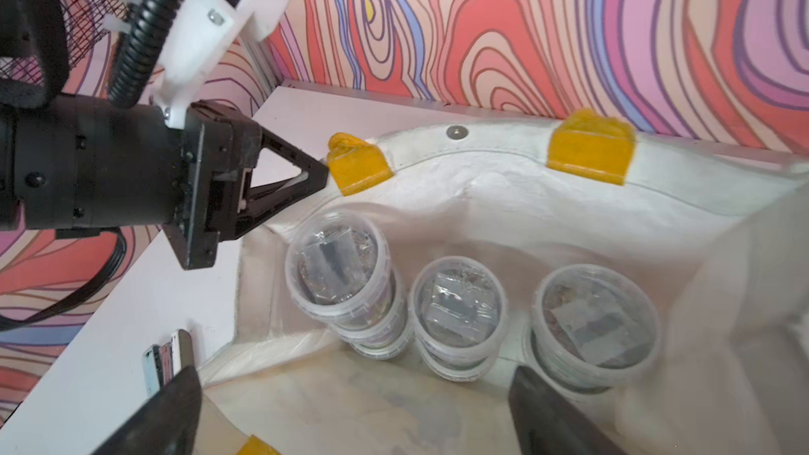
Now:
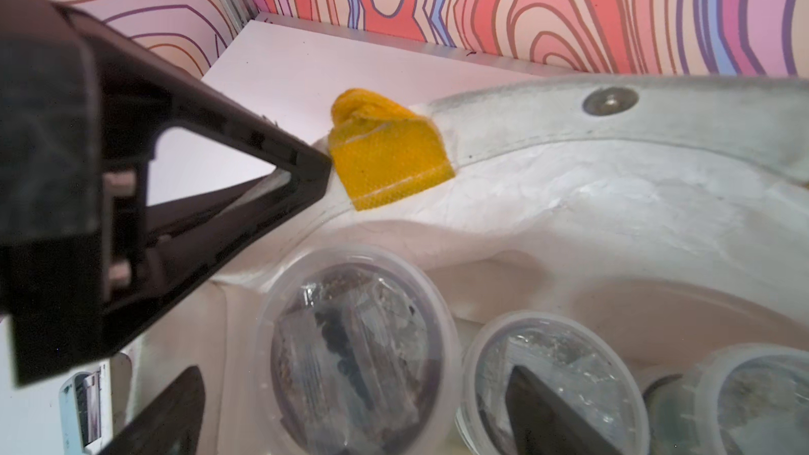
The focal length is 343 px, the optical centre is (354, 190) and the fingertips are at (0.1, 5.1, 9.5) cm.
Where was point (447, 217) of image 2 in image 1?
[394, 201]
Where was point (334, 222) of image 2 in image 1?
[332, 203]
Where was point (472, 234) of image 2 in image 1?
[411, 211]
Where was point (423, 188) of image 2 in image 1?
[378, 182]
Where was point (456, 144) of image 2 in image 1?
[392, 158]
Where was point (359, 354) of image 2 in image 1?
[341, 262]
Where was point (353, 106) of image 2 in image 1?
[338, 140]
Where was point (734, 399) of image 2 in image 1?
[558, 295]
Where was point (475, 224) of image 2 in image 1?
[412, 205]
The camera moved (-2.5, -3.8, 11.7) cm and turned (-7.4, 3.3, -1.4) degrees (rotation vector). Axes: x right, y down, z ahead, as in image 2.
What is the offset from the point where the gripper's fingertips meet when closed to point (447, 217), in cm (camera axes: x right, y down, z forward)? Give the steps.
In image 1: (394, 201)
Lens distortion: small
Without the rotation = (394, 201) rotated by (7.4, -3.3, 1.4) degrees = (374, 157)
Shift in x = 374 - 447 = -73 px
Pixels from centre = 374 - 354 = 20 px
Depth = (focal length * move right - pixels from centre * move ahead) / shift = (343 * (-2.5) - 20 * 11.7) / (-73) = (-857.5 - 234) / (-73) = -1091.5 / (-73) = 15.0 cm
Right of the camera = (x - centre x) * depth / focal length = (447 - 354) * 15.0 / 343 = 4.1 cm
Down from the camera = (y - centre y) * depth / focal length = (217 - 190) * 15.0 / 343 = 1.2 cm
From the fingertips = (right, down, depth) - fingertips = (4.1, 1.2, 15.0) - (0.1, 5.1, 9.5) = (4.0, -3.9, 5.5) cm
Between the fingers? no
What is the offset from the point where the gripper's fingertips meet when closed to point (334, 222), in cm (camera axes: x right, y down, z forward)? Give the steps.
In image 1: (332, 203)
Lens distortion: small
Without the rotation = (332, 203) rotated by (7.4, -3.3, 1.4) degrees = (312, 158)
Shift in y = 158 - 222 = -64 px
Pixels from centre = 158 - 190 = -32 px
Depth = (focal length * move down - pixels from centre * move ahead) / shift = (343 * (-3.8) - (-32) * 11.7) / (-64) = (-1303.4 - (-374.4)) / (-64) = -929 / (-64) = 14.5 cm
Right of the camera = (x - centre x) * depth / focal length = (334 - 354) * 14.5 / 343 = -0.8 cm
Down from the camera = (y - centre y) * depth / focal length = (222 - 190) * 14.5 / 343 = 1.4 cm
From the fingertips = (right, down, depth) - fingertips = (-0.8, 1.4, 14.5) - (0.1, 5.1, 9.5) = (-0.9, -3.7, 5.0) cm
Between the fingers? no
